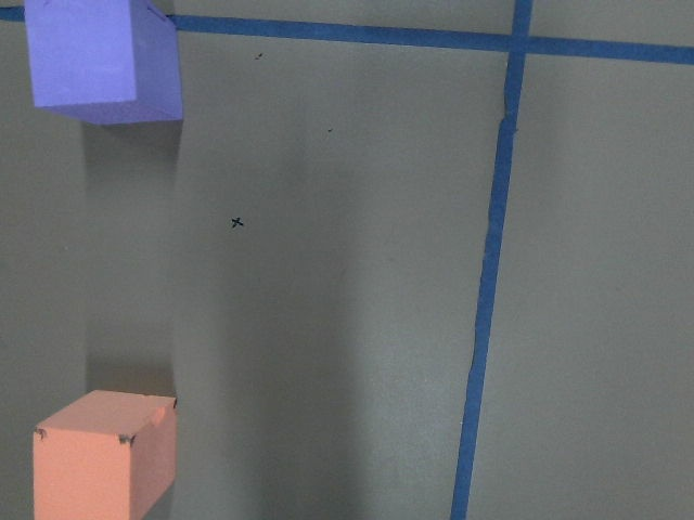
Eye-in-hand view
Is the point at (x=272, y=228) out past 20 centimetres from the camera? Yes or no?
Yes.
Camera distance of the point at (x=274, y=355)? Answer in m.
0.335
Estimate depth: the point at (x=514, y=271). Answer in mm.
316
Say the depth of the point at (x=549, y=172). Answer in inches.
12.1
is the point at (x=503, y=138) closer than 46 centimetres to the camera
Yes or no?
Yes.
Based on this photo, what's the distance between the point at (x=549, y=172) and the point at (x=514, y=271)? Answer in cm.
6.4
